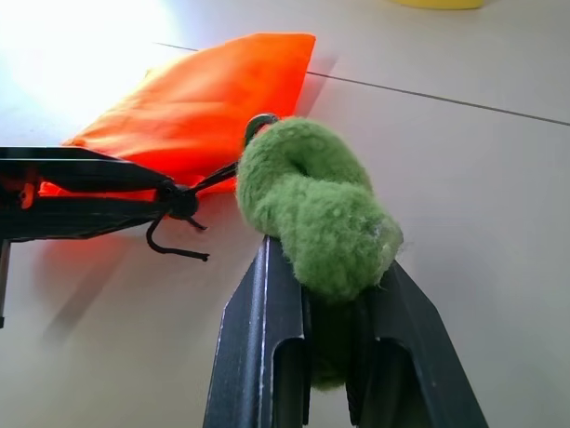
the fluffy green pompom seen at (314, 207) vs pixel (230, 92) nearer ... the fluffy green pompom seen at (314, 207)
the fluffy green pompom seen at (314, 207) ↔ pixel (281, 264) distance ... 12 millimetres
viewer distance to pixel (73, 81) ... 371 millimetres
